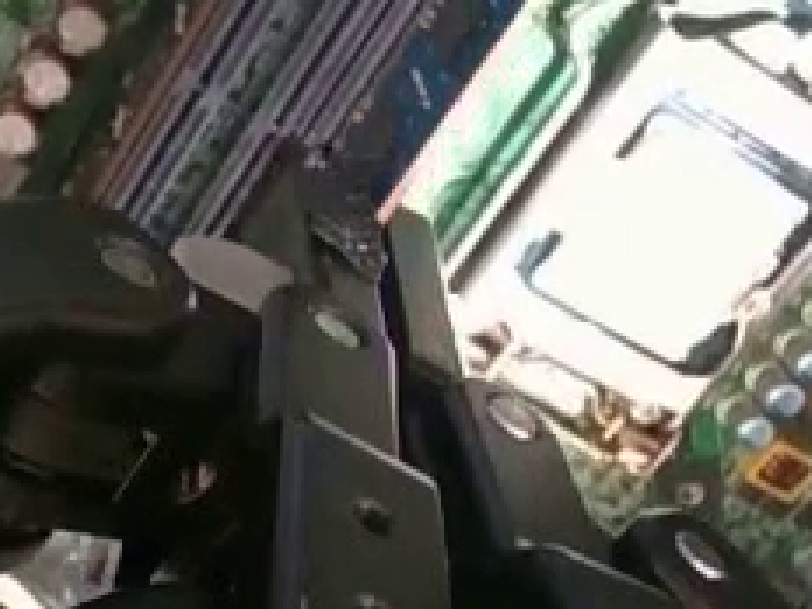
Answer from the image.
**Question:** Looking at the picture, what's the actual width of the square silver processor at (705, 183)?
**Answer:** The real-world width of the square silver processor at (705, 183) is close to 0.06 m.

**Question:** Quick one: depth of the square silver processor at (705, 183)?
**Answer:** The z-distance from the camera to the square silver processor at (705, 183) is 0.21 m.

